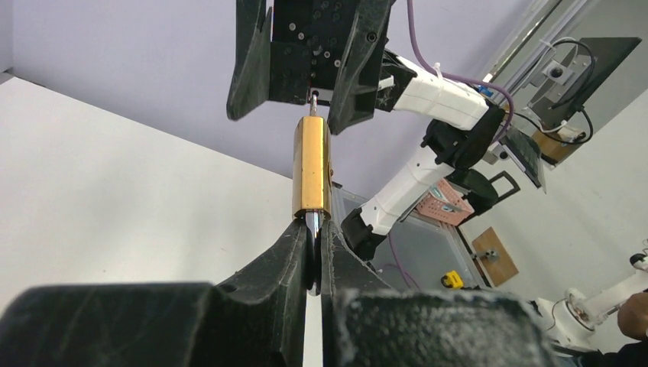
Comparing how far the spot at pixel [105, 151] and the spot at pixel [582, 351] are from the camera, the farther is the spot at pixel [582, 351].
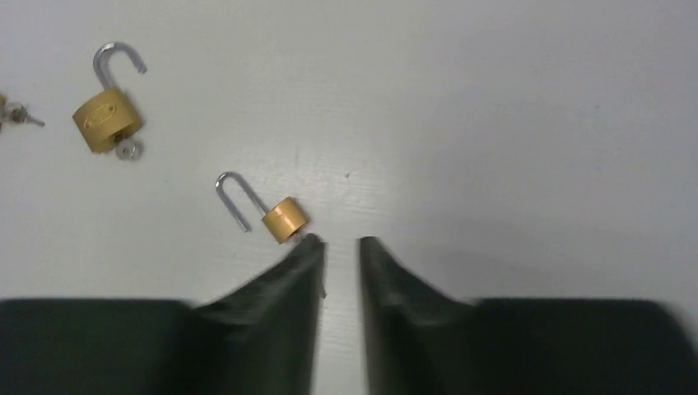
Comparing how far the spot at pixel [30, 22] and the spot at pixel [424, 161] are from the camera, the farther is the spot at pixel [30, 22].
